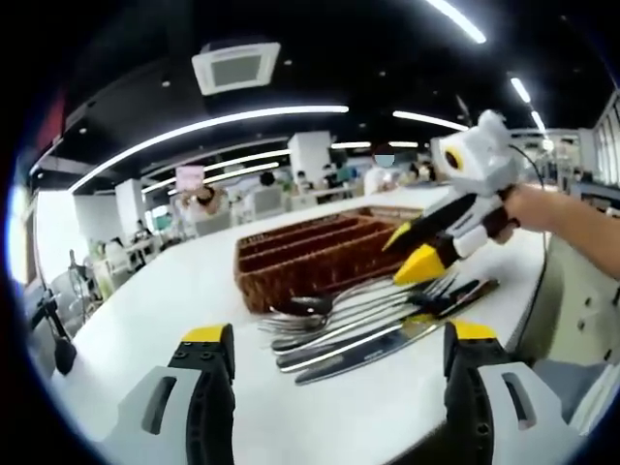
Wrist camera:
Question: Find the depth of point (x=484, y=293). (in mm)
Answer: 162 mm

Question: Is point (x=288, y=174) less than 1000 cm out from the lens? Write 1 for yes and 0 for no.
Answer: 1

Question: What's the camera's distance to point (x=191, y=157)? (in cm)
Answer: 378.3 cm

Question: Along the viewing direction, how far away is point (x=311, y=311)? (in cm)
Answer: 19.8 cm

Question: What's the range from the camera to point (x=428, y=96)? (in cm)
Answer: 289.7 cm

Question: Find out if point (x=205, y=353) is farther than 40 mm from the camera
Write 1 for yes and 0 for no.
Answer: 1

